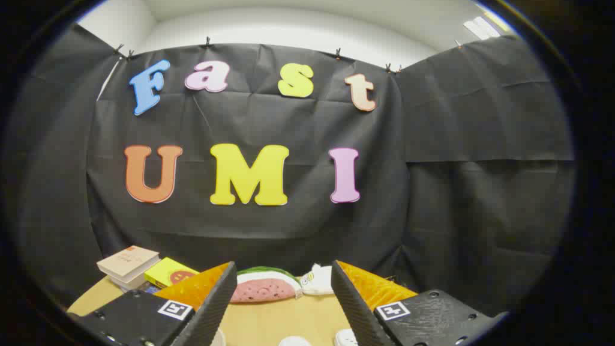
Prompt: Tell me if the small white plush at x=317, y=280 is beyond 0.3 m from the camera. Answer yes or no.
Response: Yes

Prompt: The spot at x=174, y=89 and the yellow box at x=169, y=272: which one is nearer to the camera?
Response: The yellow box at x=169, y=272

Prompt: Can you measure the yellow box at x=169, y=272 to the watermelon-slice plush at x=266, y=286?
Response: Roughly 36.3 cm

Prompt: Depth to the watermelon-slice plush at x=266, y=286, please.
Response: Roughly 52.5 cm

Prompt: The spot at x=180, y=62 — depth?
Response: Roughly 72.9 cm

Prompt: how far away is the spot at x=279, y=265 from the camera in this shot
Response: Roughly 81.5 cm

